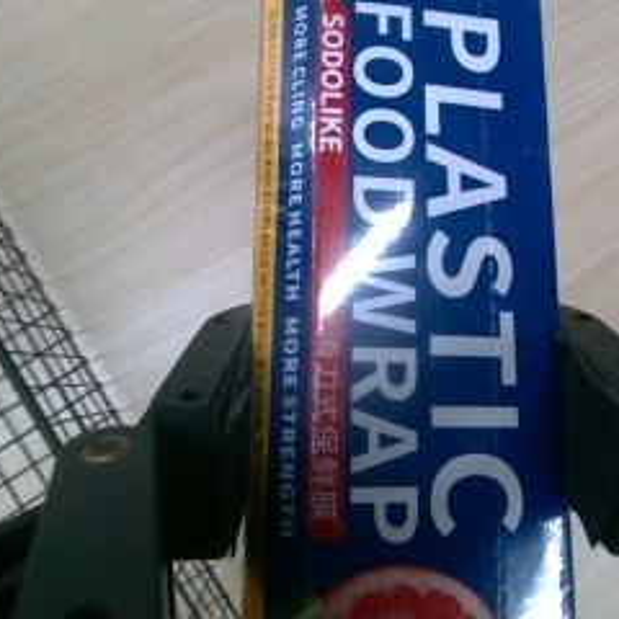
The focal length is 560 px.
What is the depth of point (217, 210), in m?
0.248
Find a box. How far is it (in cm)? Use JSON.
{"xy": [408, 504], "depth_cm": 7.0}
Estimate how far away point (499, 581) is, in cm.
7.0
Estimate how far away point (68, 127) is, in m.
0.245
